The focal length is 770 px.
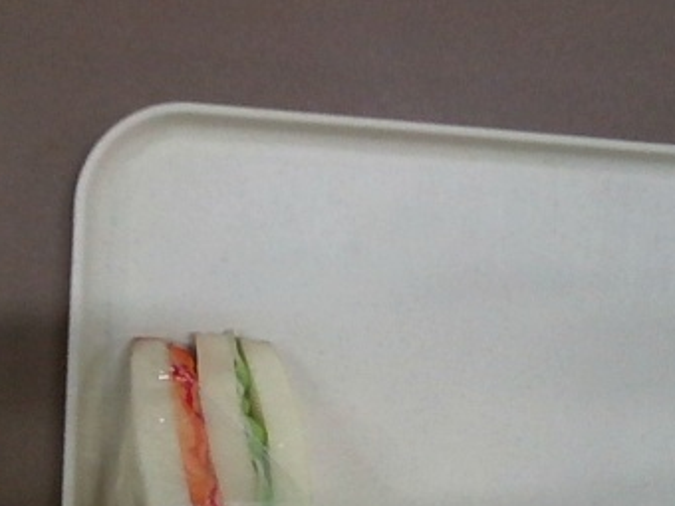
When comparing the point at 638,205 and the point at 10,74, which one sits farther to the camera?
the point at 638,205

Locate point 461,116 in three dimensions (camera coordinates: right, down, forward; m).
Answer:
(0.044, -0.049, 0.277)

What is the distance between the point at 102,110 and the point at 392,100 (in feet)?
0.324

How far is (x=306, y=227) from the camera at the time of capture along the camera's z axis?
0.264 m

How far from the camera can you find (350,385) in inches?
10.46

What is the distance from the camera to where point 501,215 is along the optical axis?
278mm

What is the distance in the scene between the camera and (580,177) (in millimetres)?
285

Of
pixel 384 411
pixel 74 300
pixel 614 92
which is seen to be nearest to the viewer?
pixel 74 300

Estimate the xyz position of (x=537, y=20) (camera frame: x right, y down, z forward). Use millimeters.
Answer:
(72, -84, 283)

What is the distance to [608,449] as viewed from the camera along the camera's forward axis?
286 mm

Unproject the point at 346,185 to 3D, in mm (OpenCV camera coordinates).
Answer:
(3, -23, 267)

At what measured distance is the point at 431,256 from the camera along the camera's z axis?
0.273 m

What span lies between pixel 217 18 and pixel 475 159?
0.334 feet

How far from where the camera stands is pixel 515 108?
0.923ft

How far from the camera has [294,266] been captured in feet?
0.862

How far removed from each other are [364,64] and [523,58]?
5.9cm

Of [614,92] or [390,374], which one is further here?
[614,92]

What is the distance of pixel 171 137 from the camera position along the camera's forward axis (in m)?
0.254

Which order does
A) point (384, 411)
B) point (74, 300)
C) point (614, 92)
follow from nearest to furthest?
point (74, 300) < point (384, 411) < point (614, 92)

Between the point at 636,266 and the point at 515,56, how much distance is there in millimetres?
90

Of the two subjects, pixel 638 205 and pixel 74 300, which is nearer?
pixel 74 300

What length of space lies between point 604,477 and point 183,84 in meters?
0.207

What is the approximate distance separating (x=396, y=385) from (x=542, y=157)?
9.8 cm
